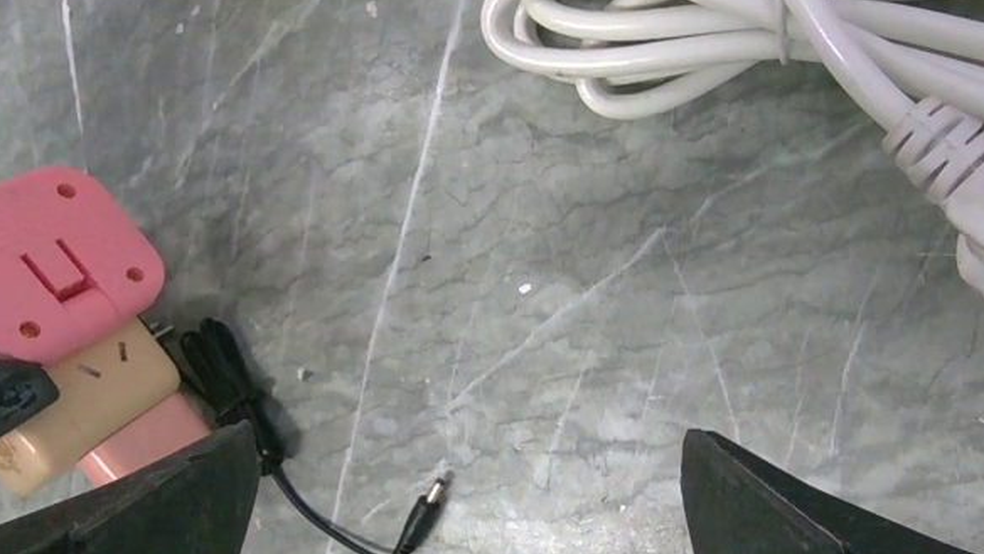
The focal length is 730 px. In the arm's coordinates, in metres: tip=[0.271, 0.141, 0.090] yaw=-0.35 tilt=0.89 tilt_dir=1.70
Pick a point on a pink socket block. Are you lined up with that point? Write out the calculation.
Pink socket block: pixel (31, 258)
Going straight down, the gripper lands at: (611, 388)
Offset right in the picture ≈ -0.172 m
Offset up in the picture ≈ 0.038 m
Picture right, in the arm's axes = (cos(yaw), sin(yaw)) = (cos(-0.35), sin(-0.35)) = (0.939, -0.343)
Picture up, in the arm's axes = (-sin(yaw), cos(yaw)) = (0.343, 0.939)
Move = offset right * picture right + offset up * picture up = -0.172 * (0.939, -0.343) + 0.038 * (0.343, 0.939) = (-0.148, 0.095) m
New position = tip + move = (0.271, 0.141) + (-0.148, 0.095) = (0.123, 0.236) m
Distance to move = sqrt((-0.148)^2 + 0.095^2) = 0.176 m
Lined up (within 0.02 m)? 0.176 >= 0.02, so no
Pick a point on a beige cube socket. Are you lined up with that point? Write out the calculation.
Beige cube socket: pixel (115, 379)
Going straight down, the gripper lands at: (611, 388)
Offset right in the picture ≈ -0.166 m
Offset up in the picture ≈ -0.003 m
Picture right, in the arm's axes = (cos(yaw), sin(yaw)) = (cos(-0.35), sin(-0.35)) = (0.939, -0.343)
Picture up, in the arm's axes = (-sin(yaw), cos(yaw)) = (0.343, 0.939)
Move = offset right * picture right + offset up * picture up = -0.166 * (0.939, -0.343) + (-0.003) * (0.343, 0.939) = (-0.157, 0.054) m
New position = tip + move = (0.271, 0.141) + (-0.157, 0.054) = (0.114, 0.195) m
Distance to move = sqrt((-0.157)^2 + 0.054^2) = 0.166 m
Lined up (within 0.02 m)? 0.166 >= 0.02, so no
